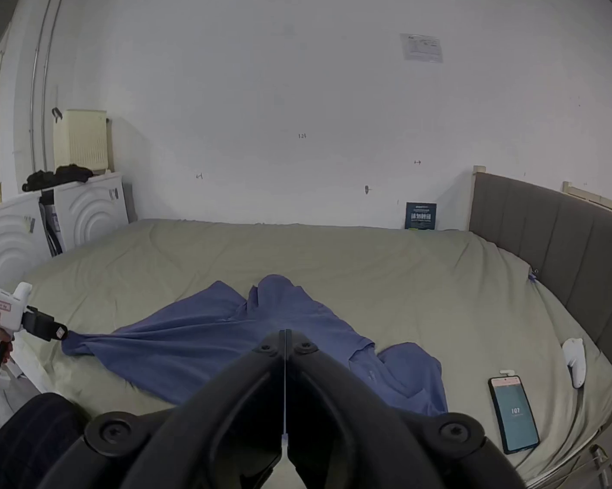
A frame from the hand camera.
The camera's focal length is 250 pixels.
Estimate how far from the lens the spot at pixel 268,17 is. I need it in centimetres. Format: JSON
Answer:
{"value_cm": 96.2}
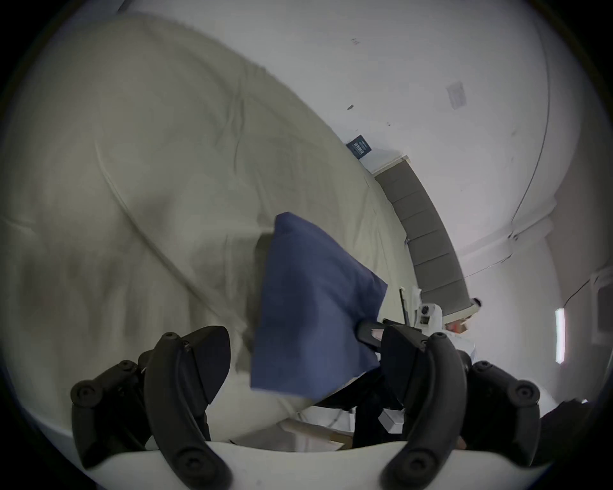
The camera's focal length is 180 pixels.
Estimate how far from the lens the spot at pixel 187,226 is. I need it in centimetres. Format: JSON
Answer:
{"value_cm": 13.2}
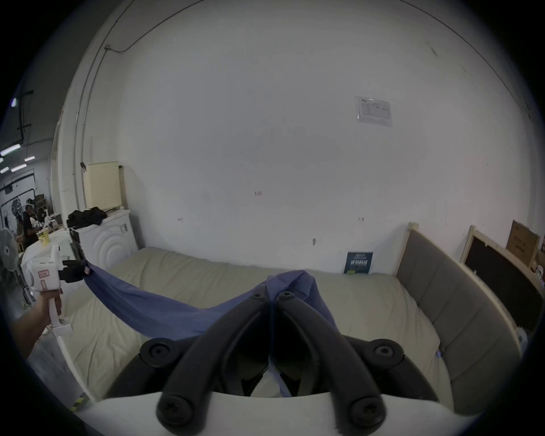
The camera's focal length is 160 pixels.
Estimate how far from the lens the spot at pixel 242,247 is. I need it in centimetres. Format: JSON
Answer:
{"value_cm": 108.9}
